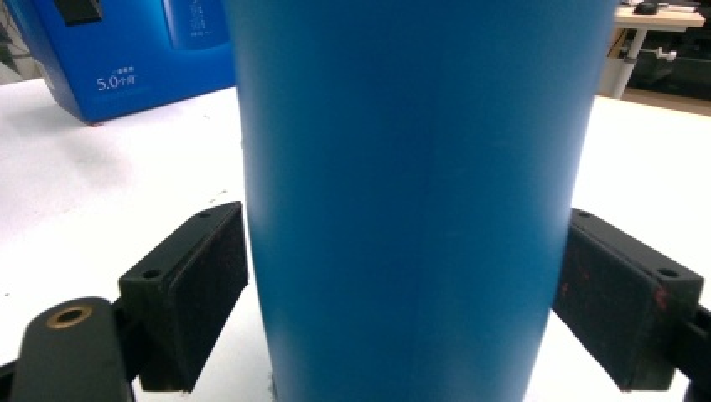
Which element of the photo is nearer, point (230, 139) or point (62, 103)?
point (230, 139)

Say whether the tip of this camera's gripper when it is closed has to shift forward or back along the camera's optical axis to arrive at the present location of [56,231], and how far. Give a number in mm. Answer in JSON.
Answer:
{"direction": "forward", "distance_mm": 85}

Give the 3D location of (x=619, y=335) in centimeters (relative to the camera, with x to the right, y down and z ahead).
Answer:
(5.1, 2.6, 7.0)

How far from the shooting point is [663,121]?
31.6cm

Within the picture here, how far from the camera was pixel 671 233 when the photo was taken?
18.8 centimetres

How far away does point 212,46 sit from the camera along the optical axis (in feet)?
1.222

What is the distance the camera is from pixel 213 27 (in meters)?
0.366

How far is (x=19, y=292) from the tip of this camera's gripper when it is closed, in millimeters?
170

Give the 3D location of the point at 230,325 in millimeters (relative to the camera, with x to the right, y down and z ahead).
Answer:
(-50, 50, 147)

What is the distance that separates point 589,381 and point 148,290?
0.141 meters

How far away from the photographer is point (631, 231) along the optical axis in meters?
0.190

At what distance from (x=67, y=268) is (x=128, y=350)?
15.2 cm

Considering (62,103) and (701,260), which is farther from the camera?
(62,103)

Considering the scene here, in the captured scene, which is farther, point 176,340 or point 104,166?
point 104,166

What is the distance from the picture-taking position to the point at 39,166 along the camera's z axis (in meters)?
0.260

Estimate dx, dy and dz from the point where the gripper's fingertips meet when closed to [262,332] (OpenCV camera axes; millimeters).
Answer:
(-45, 44, 32)

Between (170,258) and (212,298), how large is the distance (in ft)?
0.045

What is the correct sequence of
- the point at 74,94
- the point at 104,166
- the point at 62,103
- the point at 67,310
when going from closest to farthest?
the point at 67,310 → the point at 104,166 → the point at 74,94 → the point at 62,103

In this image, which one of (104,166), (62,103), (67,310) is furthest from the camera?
(62,103)

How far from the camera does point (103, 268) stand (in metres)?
0.173

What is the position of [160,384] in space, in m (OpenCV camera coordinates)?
(-0.036, 0.034, 0.068)

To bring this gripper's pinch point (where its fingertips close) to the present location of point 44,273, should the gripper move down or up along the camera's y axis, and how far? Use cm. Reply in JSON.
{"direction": "down", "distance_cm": 2.6}

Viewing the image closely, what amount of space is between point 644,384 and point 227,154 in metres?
0.260

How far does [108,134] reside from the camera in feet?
0.997

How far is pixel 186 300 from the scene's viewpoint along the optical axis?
6.7 cm

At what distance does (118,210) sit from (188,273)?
0.595ft

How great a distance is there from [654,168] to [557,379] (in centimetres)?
19.9
